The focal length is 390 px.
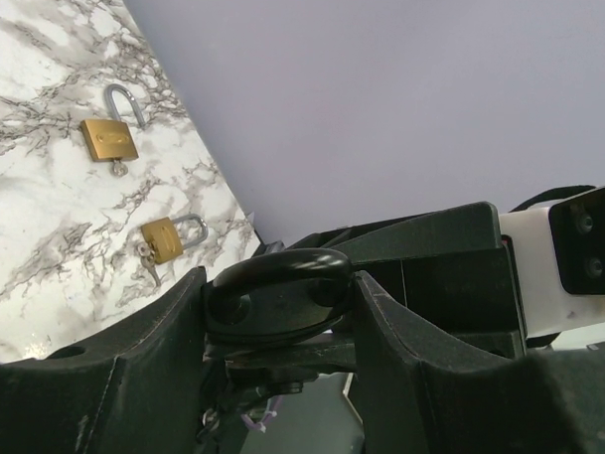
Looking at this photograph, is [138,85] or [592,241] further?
[138,85]

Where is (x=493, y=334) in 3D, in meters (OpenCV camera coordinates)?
(0.083, 0.047, 0.168)

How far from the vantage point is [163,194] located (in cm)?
56.5

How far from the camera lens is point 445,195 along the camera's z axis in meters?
0.677

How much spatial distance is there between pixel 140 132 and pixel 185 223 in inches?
5.73

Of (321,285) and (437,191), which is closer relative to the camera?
(321,285)

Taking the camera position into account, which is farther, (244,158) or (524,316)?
(244,158)

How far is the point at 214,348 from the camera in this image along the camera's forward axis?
0.136 m

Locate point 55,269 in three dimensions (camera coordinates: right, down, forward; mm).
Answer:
(-254, 44, 394)

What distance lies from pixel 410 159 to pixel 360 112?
0.117 metres

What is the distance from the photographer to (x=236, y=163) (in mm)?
752

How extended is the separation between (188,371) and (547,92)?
64.5 centimetres

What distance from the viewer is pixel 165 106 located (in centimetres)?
62.8

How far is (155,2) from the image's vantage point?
0.648 metres

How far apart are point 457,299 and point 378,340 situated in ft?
0.350

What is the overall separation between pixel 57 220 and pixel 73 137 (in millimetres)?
110

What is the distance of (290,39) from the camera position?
0.622 metres

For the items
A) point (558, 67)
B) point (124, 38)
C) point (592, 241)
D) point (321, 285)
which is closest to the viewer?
point (321, 285)

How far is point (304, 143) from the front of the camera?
2.293 feet

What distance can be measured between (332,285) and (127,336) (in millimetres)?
66

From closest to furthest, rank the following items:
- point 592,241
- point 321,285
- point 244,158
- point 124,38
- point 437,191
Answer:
point 321,285 < point 592,241 < point 124,38 < point 437,191 < point 244,158

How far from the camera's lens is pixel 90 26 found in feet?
1.754

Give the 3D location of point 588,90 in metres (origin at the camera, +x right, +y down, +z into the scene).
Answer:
(0.407, -0.193, 0.550)
